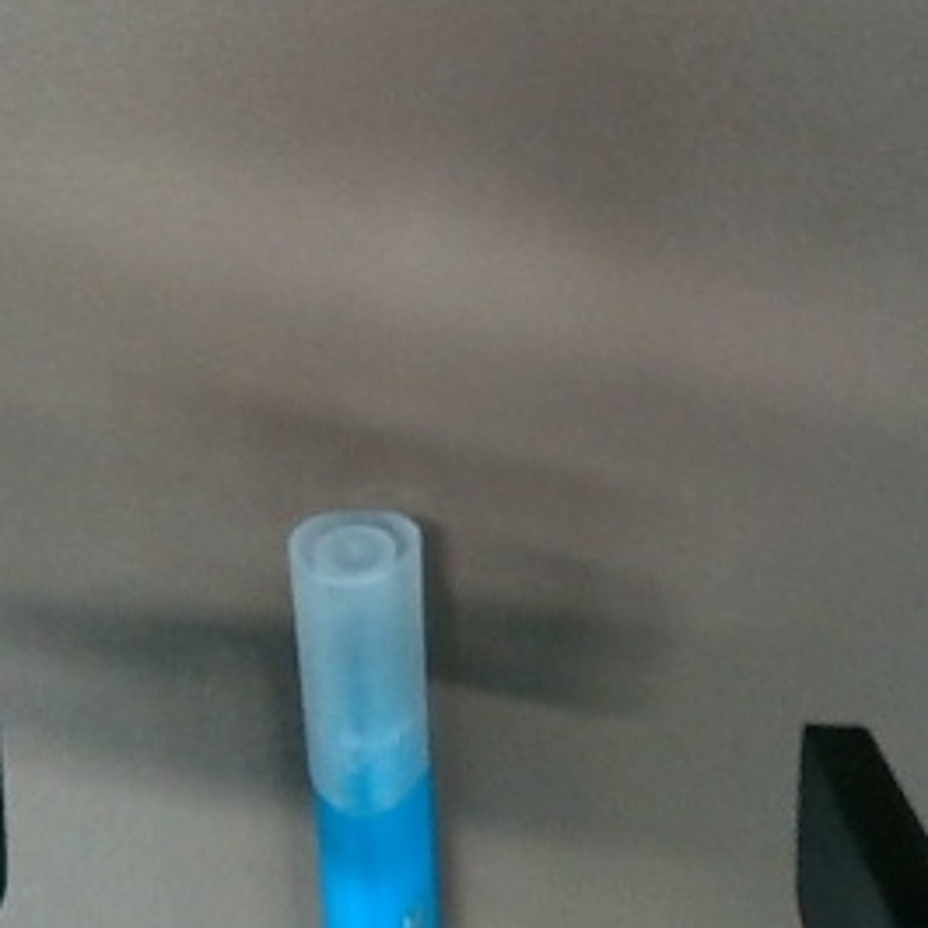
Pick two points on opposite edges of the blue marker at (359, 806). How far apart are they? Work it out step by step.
Physical size ≈ 1.5 cm
Edge pixels: (315, 809), (434, 803)
Apparent size = √((434 − 315)² + (809 − 803)²) = 119 px
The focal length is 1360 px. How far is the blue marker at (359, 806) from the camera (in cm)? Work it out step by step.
Distance = focal length × physical size ÷ apparent size = 1360 × 1.5 ÷ 119 = 17.1 cm
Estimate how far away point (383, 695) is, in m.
0.163
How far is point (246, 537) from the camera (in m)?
0.165
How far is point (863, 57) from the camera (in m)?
0.140
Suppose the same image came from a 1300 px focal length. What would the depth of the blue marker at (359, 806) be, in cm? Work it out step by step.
Distance = focal length × physical size ÷ apparent size = 1300 × 1.5 ÷ 119 = 16.4 cm
